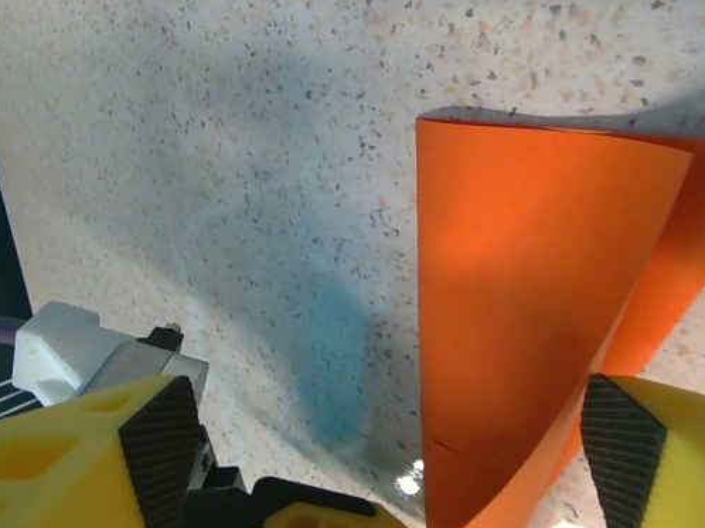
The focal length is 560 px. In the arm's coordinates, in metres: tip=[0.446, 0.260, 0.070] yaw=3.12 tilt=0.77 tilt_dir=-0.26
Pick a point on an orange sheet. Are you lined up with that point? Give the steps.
Orange sheet: pixel (569, 244)
Spot straight below the gripper: (545, 293)
Offset right in the picture: about 0.005 m
Offset up in the picture: about 0.014 m
Picture right, in the arm's axes = (cos(yaw), sin(yaw)) = (cos(3.12), sin(3.12)) = (-1.000, 0.022)
Picture up, in the arm's axes = (-sin(yaw), cos(yaw)) = (-0.022, -1.000)
Move = offset right * picture right + offset up * picture up = 0.005 * (-1.000, 0.022) + 0.014 * (-0.022, -1.000) = (-0.005, -0.014) m
Goal = tip + move = (0.446, 0.260) + (-0.005, -0.014) = (0.441, 0.246) m
Length of the move = sqrt((-0.005)^2 + (-0.014)^2) = 0.015 m
Lined up (within 0.02 m)? 0.015 < 0.02, so yes
